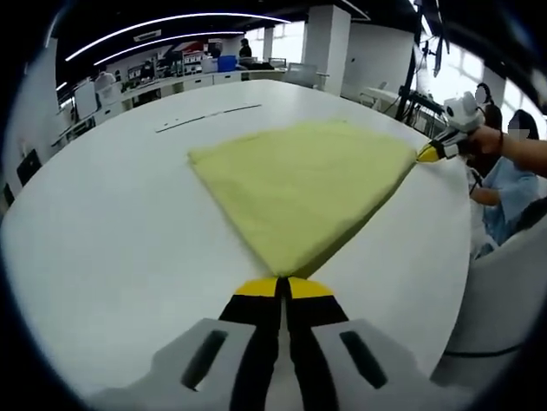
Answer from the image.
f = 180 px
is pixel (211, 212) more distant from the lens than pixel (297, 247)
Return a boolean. True
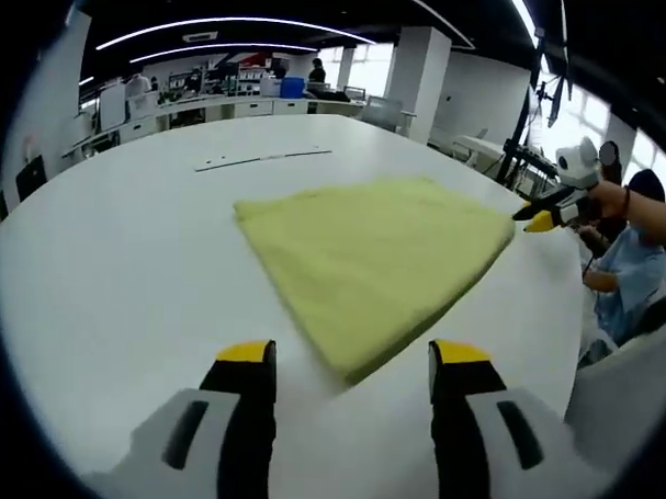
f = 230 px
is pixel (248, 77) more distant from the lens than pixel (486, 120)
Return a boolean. True
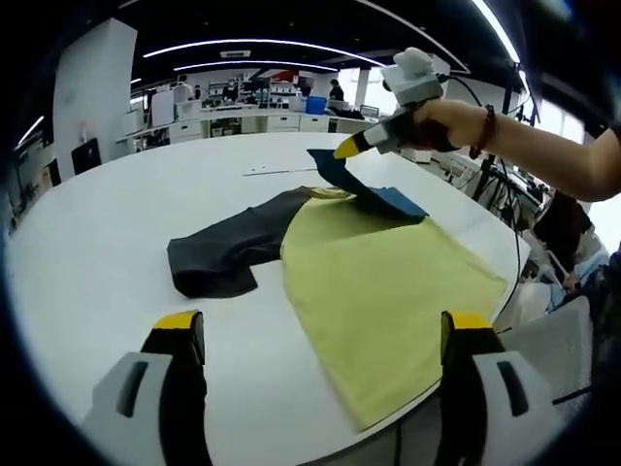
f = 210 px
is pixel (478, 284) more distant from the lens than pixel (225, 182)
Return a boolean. False
